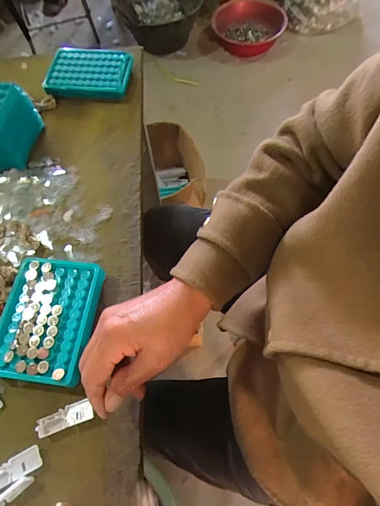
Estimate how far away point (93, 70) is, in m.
0.520
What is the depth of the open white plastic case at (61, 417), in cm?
32.0
